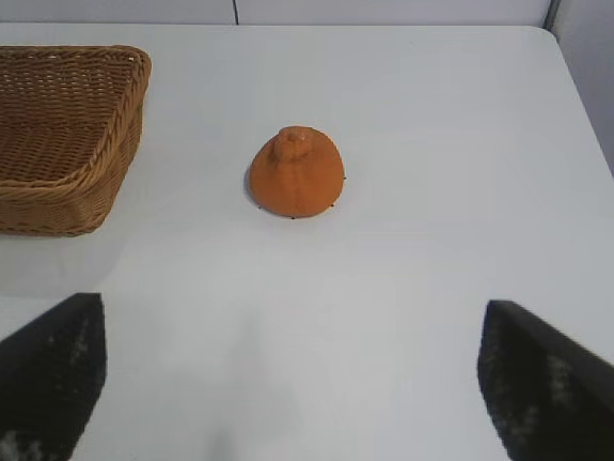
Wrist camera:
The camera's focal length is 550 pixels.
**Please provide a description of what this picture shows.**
The picture shows a rounded orange object with a small knob on a white surface, with a brown woven basket at the left and two dark gripper fingers at the lower edges.

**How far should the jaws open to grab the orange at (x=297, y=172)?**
Somewhere near 8.2 centimeters.

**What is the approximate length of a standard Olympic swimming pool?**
A standard Olympic swimming pool is 50 metres long.

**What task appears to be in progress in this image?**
A gripper appears to be approaching the orange object, possibly to pick it up and place it in the basket.

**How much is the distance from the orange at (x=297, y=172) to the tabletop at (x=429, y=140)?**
They're about 15.1 centimeters apart.

